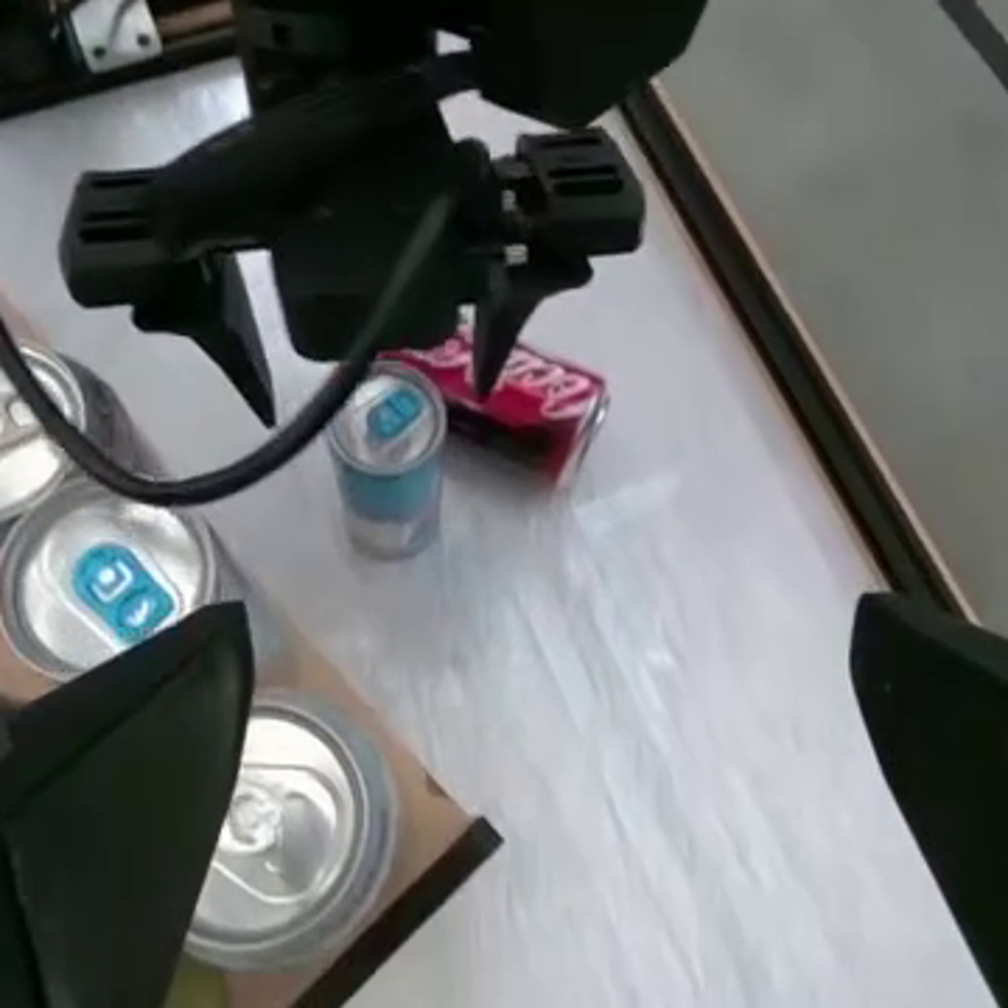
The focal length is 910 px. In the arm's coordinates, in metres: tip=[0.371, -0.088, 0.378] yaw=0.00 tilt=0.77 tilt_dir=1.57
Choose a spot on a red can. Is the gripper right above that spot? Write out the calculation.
Red can: at (533, 424)
Where the gripper would land: (485, 840)
Offset right in the image ~ 0.024 m
Offset up in the image ~ 0.198 m
Image right, in the arm's axes = (cos(yaw), sin(yaw)) = (cos(0.00), sin(0.00)) = (1.000, 0.000)
Image up, in the arm's axes = (-sin(yaw), cos(yaw)) = (0.000, 1.000)
Move = offset right * image right + offset up * image up = 0.024 * (1.000, 0.000) + 0.198 * (0.000, 1.000) = (0.024, 0.198) m
Goal = tip + move = (0.371, -0.088) + (0.024, 0.198) = (0.395, 0.110) m
Distance to move = sqrt(0.024**2 + 0.198**2) = 0.199 m
Lined up (within 0.02 m)? 0.199 >= 0.02, so no
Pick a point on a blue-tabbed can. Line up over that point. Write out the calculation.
Blue-tabbed can: at (390, 424)
Where the gripper would land: (485, 840)
Offset right in the image ~ -0.042 m
Offset up in the image ~ 0.159 m
Image right, in the arm's axes = (cos(yaw), sin(yaw)) = (cos(0.00), sin(0.00)) = (1.000, 0.000)
Image up, in the arm's axes = (-sin(yaw), cos(yaw)) = (0.000, 1.000)
Move = offset right * image right + offset up * image up = -0.042 * (1.000, 0.000) + 0.159 * (0.000, 1.000) = (-0.042, 0.159) m
Goal = tip + move = (0.371, -0.088) + (-0.042, 0.159) = (0.329, 0.071) m
Distance to move = sqrt((-0.042)**2 + 0.159**2) = 0.164 m
Lined up already (within 0.02 m)? 0.164 >= 0.02, so no
